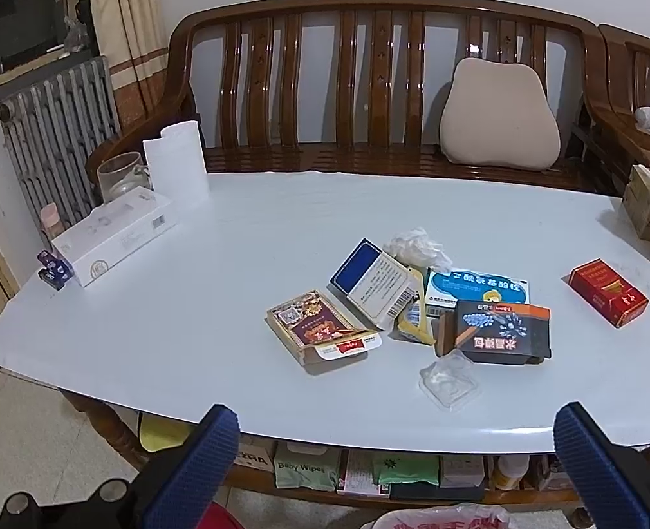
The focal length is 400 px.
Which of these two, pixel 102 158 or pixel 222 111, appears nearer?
pixel 102 158

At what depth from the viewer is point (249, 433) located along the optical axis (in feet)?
1.004

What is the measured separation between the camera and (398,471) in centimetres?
52.0

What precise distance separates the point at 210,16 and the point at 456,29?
3.074 feet

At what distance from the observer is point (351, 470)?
56.5 cm

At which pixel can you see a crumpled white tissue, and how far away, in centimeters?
(416, 246), 38.3 centimeters

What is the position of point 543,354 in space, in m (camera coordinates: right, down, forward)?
(0.190, 0.078, 0.302)

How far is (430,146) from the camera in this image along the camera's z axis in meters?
1.354

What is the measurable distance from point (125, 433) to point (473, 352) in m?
0.622

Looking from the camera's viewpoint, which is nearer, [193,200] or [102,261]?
[102,261]

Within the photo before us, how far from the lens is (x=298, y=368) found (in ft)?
1.146

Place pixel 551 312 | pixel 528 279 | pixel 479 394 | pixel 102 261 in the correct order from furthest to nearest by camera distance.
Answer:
pixel 102 261 > pixel 528 279 > pixel 551 312 > pixel 479 394

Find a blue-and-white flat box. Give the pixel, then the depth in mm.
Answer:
(477, 288), 377 mm

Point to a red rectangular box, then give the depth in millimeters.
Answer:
(609, 292), 348 millimeters

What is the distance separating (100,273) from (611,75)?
1583mm

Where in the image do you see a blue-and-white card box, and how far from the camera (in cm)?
[377, 283], 37.9 cm

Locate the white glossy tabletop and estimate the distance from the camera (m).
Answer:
(245, 275), 0.464 m

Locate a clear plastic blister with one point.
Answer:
(451, 379)

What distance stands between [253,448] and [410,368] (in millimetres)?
340

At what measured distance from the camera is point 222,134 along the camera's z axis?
1511 millimetres

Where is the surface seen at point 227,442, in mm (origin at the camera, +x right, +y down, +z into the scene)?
(-29, 49, 102)

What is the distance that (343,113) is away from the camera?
4.553 ft

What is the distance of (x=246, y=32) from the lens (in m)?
1.358
